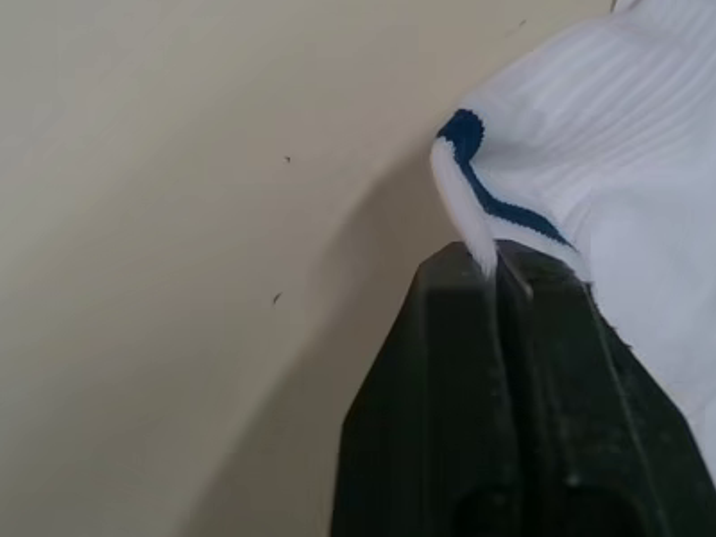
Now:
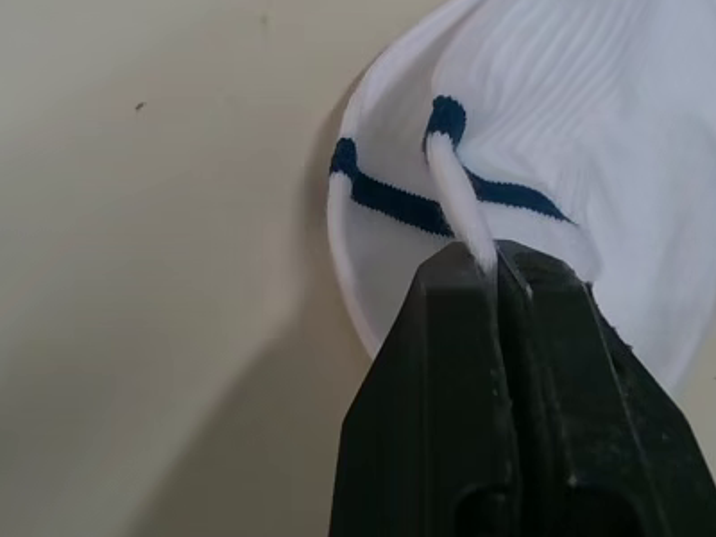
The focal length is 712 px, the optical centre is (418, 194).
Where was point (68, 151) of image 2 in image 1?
[223, 349]
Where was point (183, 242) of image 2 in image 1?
hidden
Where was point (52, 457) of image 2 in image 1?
out of view
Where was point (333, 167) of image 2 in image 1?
hidden
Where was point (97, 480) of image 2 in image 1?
out of view
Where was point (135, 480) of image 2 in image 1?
out of view
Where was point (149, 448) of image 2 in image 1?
out of view
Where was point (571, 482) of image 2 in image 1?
on the gripper
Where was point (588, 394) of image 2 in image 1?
on the gripper
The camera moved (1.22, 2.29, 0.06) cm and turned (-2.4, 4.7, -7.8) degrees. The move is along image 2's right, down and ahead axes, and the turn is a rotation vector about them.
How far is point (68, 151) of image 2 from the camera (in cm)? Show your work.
Match in image 1: (223, 349)
Lens distortion: small
With the camera's turn undone = (223, 349) rotated by (2.4, -4.7, 7.8) degrees = (143, 290)
Disparity in y = 290 - 151 = 139 px
Pixels from centre = 290 - 194 = 96 px
Depth = (focal length * move down - pixels from centre * move ahead) / disparity = (712 * 2.29 - 96 * 0.06) / 139 = (1630.48 - 5.76) / 139 = 1624.72 / 139 = 11.7 cm
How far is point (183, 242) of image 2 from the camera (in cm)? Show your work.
Match in image 1: hidden, so can't triangulate
Estimated depth ≈ 11.7 cm
